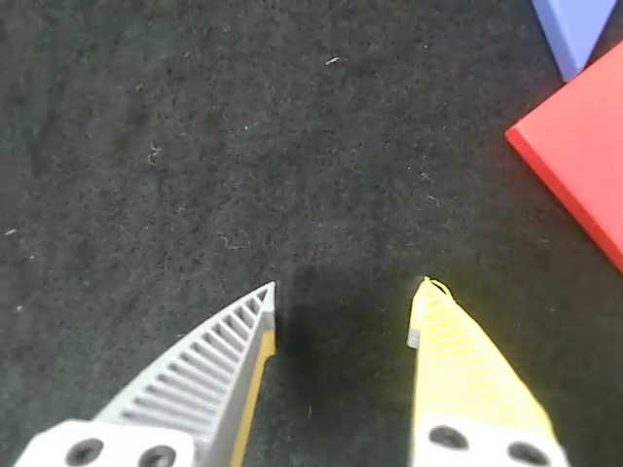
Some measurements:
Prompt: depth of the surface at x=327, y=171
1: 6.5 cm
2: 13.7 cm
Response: 2

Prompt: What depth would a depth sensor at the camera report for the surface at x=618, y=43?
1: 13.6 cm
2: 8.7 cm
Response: 1

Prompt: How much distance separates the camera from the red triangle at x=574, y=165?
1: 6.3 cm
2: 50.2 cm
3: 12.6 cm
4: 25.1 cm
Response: 3

